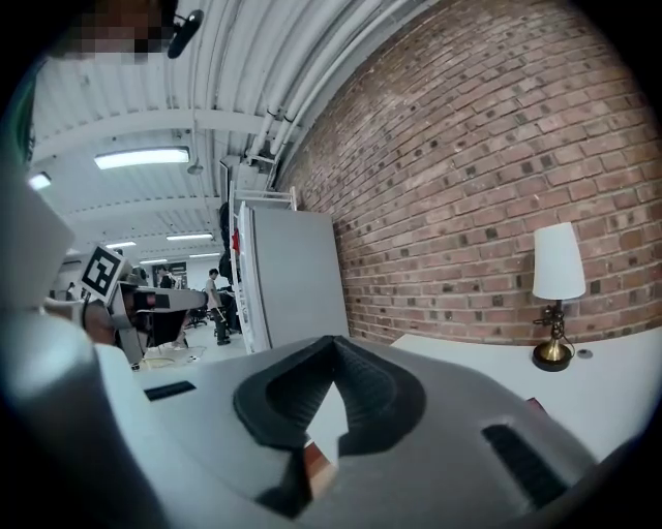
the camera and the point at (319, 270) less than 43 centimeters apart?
no
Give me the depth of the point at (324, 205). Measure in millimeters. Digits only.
1197
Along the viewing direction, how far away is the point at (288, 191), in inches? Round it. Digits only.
71
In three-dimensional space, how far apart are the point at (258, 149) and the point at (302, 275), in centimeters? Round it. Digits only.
157
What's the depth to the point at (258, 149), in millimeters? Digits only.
1409
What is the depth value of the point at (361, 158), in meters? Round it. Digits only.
0.84
